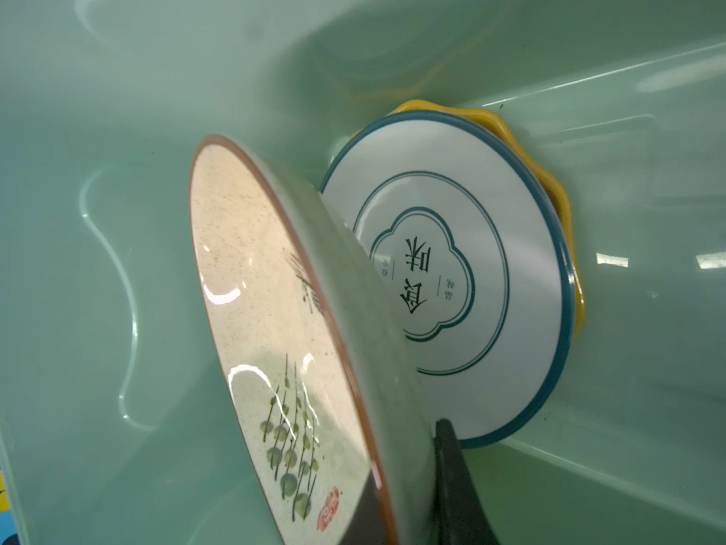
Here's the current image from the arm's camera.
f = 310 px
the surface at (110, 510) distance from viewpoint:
20 centimetres.
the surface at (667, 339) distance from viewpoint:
12 centimetres.
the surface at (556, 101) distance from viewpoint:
14 centimetres.
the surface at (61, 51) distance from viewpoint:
14 centimetres.
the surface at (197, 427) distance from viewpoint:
22 centimetres.
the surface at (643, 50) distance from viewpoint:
11 centimetres.
